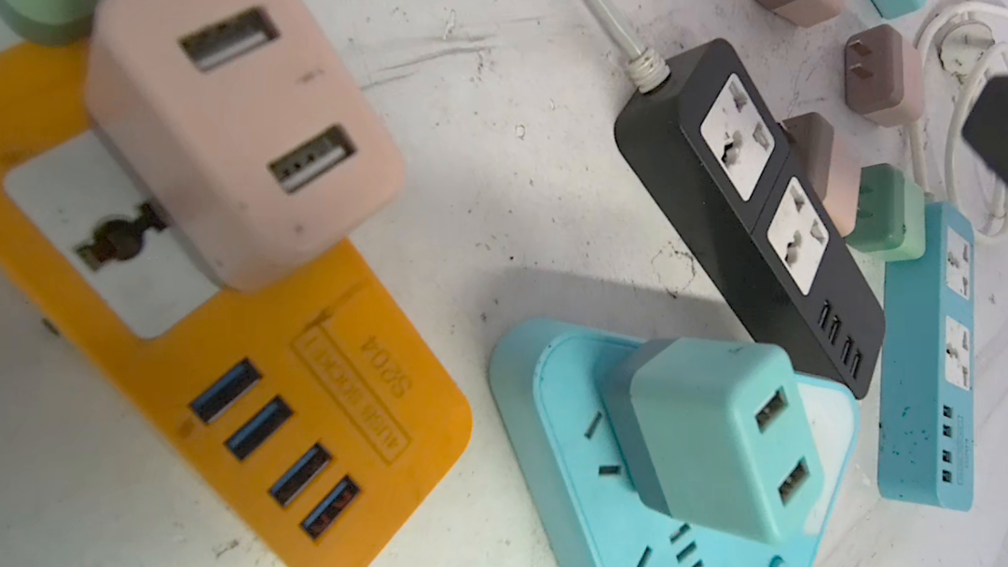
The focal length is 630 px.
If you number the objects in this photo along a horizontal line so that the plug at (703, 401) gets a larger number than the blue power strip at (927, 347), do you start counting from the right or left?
right
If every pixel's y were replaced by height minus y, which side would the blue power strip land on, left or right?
right
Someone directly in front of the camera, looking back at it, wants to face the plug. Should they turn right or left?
left
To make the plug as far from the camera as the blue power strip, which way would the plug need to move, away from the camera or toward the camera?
away from the camera
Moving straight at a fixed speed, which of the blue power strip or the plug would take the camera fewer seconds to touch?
the plug
